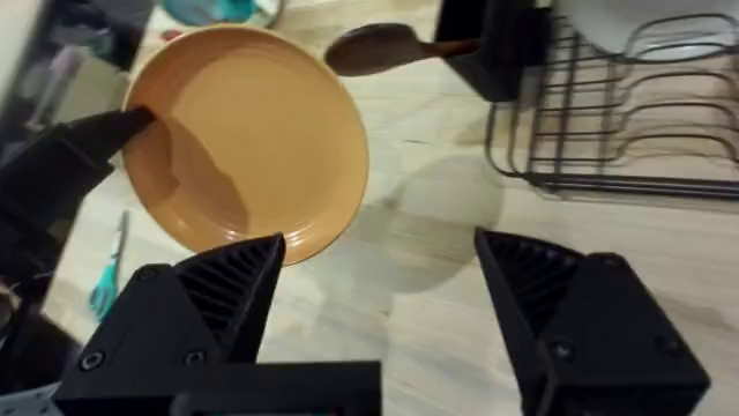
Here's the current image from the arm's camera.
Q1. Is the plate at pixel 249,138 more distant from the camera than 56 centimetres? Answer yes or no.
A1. no

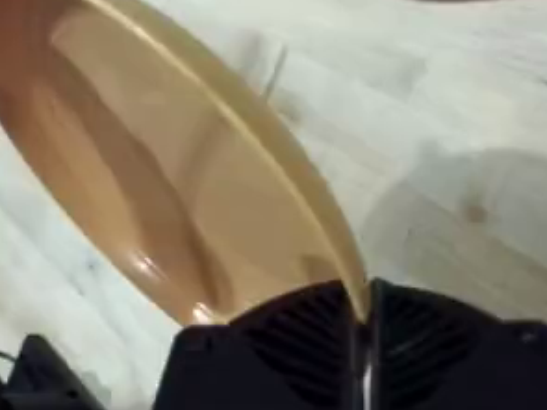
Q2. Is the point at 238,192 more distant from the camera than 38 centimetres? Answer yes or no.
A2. no

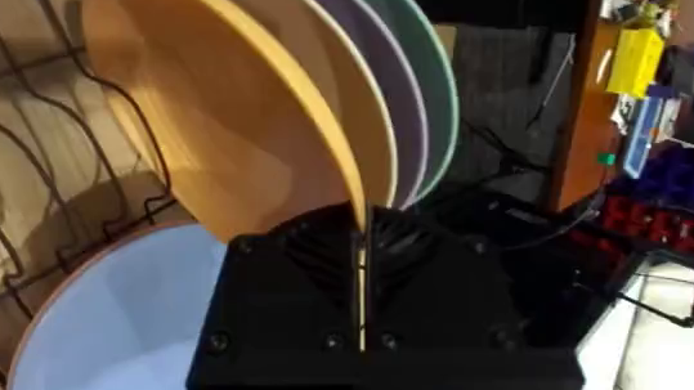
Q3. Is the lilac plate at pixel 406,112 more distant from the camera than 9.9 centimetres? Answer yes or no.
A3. yes

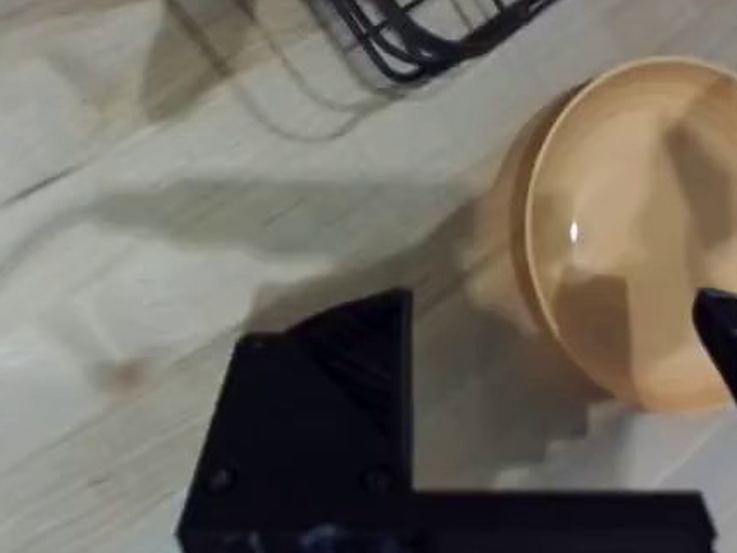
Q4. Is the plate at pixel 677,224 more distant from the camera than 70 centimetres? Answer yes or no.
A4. no

